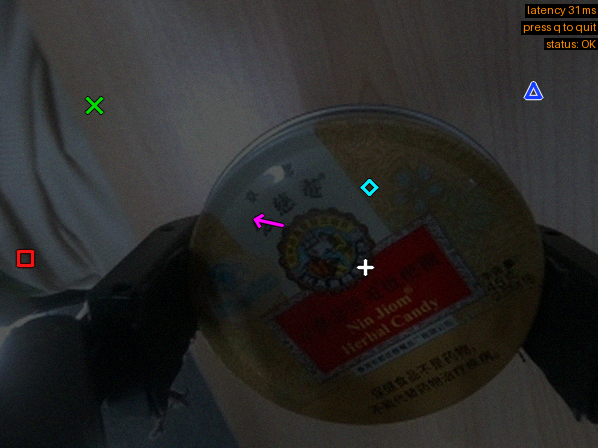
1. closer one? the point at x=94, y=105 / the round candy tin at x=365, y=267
The round candy tin at x=365, y=267.
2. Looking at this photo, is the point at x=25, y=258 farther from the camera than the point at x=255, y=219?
Yep.
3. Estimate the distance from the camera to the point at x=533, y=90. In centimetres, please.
Approximately 16.0cm.
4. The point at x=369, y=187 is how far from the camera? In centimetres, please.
Approximately 7.0cm.
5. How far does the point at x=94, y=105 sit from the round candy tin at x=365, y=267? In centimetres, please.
Approximately 15.9cm.
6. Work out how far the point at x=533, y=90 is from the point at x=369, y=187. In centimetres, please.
Approximately 13.1cm.
